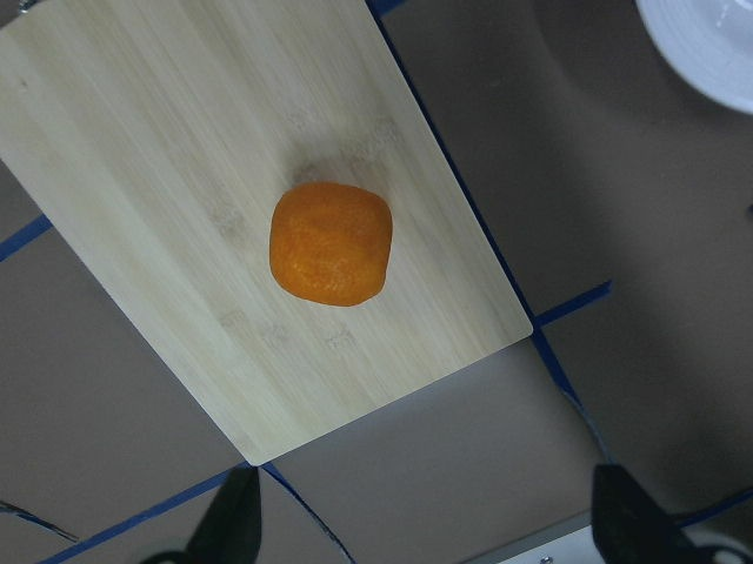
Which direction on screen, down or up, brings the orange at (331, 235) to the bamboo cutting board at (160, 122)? Up.
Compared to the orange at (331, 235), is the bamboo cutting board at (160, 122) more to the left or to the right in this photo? Left.
